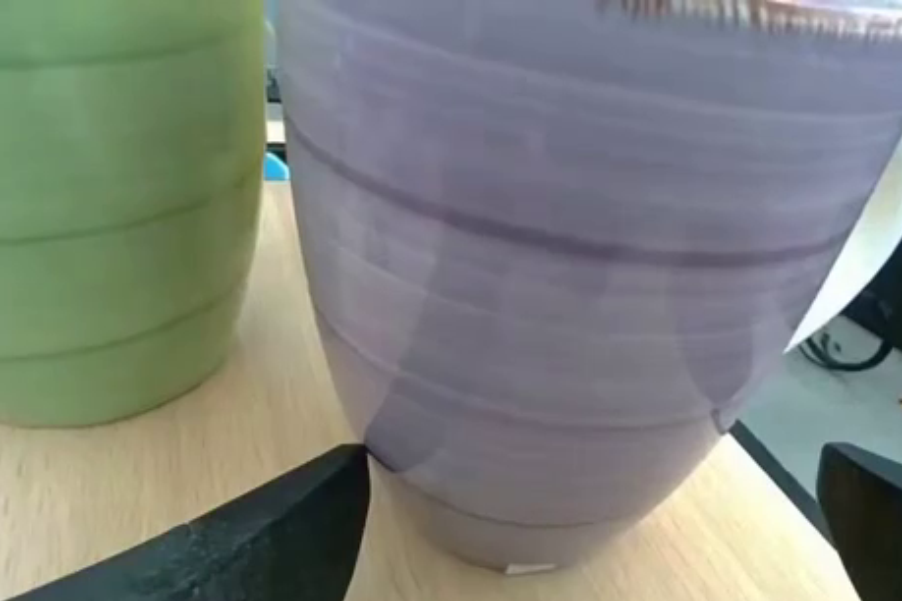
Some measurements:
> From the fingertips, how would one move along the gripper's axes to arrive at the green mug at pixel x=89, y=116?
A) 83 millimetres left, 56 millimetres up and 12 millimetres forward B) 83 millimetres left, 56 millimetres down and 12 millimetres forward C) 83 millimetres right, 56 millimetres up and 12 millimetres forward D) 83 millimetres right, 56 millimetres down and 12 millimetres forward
A
